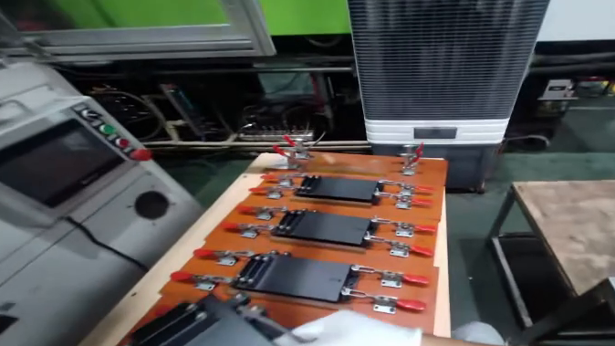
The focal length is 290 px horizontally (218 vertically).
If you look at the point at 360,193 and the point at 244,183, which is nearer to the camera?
the point at 360,193

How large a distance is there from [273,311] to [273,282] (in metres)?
0.060

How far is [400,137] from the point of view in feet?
3.896

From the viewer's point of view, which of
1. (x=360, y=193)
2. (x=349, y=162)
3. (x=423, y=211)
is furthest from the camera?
(x=349, y=162)

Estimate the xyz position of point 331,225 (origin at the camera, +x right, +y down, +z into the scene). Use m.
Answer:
(0.052, 0.149, 0.612)

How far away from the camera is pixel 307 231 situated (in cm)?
62.0

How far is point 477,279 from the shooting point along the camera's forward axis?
982mm

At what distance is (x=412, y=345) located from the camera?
0.210 meters

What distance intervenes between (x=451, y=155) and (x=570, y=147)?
1.128 meters

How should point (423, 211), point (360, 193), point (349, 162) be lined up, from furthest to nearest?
point (349, 162)
point (360, 193)
point (423, 211)

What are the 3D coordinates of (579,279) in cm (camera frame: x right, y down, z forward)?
(58.4, 31.0, 47.2)

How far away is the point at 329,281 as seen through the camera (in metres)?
0.495

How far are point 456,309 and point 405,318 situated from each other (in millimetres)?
728

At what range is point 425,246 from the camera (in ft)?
1.772

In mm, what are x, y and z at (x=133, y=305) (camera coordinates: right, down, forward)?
(-318, 338, 633)

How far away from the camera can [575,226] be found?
587mm

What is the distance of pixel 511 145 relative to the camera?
1574 millimetres

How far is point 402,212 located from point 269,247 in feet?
0.999

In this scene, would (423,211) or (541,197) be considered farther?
(541,197)

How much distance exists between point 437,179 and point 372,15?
0.697 m

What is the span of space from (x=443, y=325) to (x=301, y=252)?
0.322m

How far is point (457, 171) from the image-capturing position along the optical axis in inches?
48.64
